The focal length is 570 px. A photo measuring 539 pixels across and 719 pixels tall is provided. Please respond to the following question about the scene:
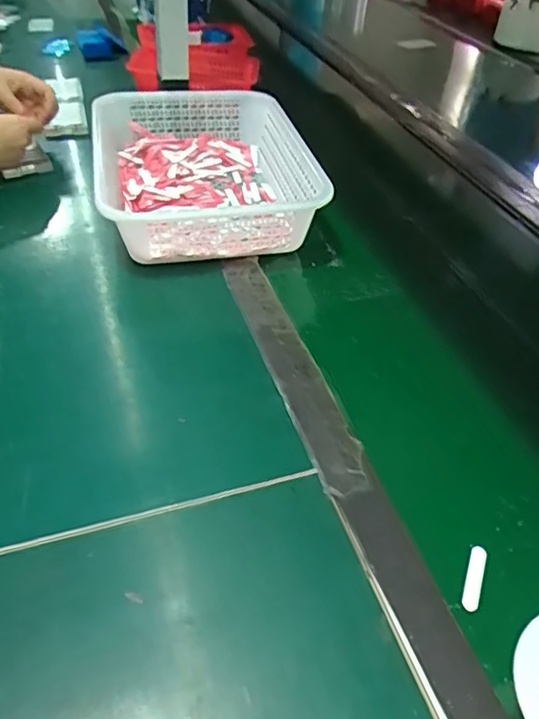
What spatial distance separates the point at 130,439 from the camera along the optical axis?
0.479 m

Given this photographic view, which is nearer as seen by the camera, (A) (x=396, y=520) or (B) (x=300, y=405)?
(A) (x=396, y=520)

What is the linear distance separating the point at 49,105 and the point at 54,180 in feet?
0.425

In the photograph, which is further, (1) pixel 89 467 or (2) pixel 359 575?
(1) pixel 89 467

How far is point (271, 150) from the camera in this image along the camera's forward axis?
87.0 cm

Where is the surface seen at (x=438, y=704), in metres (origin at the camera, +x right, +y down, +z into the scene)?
(0.103, 0.210, 0.347)

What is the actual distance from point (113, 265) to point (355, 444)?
369 millimetres

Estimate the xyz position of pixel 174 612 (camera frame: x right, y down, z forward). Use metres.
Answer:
(-0.063, 0.168, 0.378)

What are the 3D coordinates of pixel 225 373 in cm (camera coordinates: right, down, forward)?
(-4.2, 1.3, 54.7)

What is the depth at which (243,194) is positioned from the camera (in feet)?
2.672

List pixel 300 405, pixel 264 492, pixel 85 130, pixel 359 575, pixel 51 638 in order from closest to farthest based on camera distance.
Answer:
pixel 51 638 → pixel 359 575 → pixel 264 492 → pixel 300 405 → pixel 85 130

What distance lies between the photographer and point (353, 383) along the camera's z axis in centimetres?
56.1

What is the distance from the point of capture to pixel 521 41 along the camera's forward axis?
1.510 metres

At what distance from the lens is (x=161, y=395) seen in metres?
0.518

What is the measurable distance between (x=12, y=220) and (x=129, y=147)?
21.4 centimetres

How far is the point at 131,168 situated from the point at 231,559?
592 millimetres

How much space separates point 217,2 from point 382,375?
2.467 metres

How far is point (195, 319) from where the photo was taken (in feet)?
2.063

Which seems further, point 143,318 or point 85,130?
point 85,130

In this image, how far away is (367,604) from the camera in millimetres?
390

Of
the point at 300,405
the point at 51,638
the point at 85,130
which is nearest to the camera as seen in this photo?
the point at 51,638

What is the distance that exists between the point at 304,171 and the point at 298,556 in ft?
1.717

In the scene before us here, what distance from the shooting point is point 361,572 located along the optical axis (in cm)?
40.6
